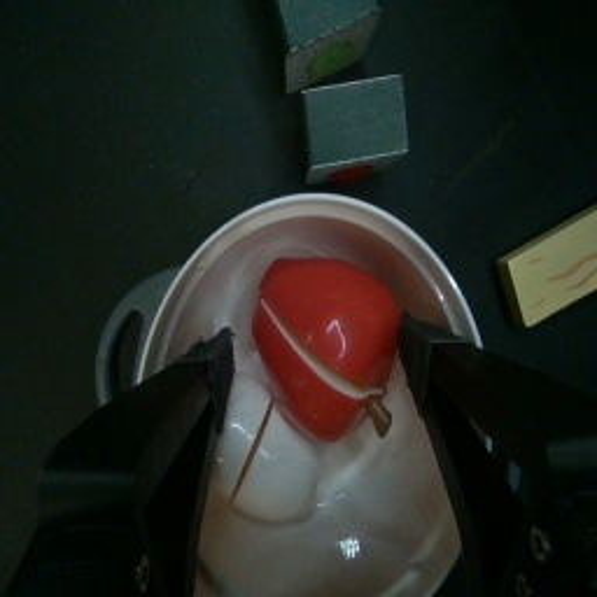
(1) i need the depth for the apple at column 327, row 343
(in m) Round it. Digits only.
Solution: 0.13
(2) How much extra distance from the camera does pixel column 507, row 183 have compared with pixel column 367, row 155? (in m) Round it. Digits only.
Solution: 0.04
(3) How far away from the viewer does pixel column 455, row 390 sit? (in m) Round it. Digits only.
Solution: 0.10
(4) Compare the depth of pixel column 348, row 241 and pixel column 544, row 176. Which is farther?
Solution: pixel column 544, row 176
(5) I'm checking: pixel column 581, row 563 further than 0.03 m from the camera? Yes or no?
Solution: Yes
